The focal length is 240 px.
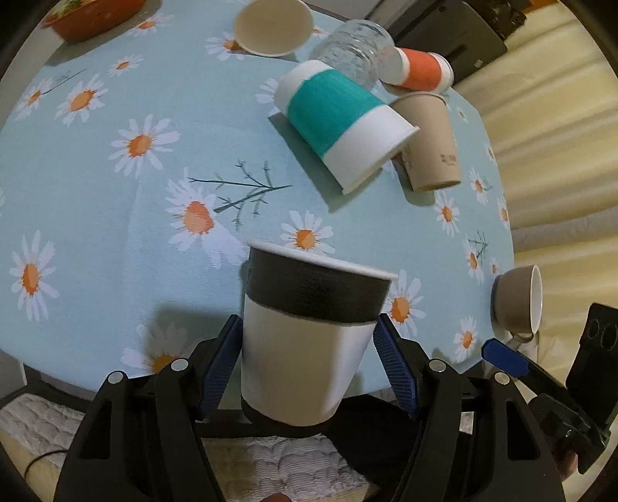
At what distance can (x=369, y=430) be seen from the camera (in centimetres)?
31.4

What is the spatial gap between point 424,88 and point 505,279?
287 mm

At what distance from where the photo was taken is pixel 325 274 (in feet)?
0.269

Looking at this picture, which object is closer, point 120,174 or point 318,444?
point 120,174

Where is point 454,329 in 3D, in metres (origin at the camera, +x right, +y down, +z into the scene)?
(0.163, 0.081, 0.225)

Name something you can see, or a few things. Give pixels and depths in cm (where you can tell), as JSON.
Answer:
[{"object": "daisy tablecloth", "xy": [115, 200], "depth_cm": 11.5}, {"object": "orange cup", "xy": [421, 71], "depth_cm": 20.1}, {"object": "brown cup", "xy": [430, 140], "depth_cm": 17.2}, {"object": "clear glass", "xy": [353, 50]}, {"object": "teal-banded cup", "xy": [340, 124], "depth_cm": 12.9}, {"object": "beige mug", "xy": [520, 301]}]

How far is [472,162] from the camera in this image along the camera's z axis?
29.8 cm

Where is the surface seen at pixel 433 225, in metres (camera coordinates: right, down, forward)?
(0.129, -0.034, 0.226)

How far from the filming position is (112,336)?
10.5 cm

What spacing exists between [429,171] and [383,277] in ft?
0.472

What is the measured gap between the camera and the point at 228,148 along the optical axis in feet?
0.495

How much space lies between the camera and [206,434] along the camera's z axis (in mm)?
363

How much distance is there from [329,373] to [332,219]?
11.7 cm

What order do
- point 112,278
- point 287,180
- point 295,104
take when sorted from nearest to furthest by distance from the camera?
1. point 112,278
2. point 295,104
3. point 287,180

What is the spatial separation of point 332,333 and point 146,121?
19.0 cm

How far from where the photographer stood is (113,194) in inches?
4.51

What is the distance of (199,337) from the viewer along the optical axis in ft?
0.426

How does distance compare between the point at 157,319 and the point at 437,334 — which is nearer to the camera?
the point at 157,319
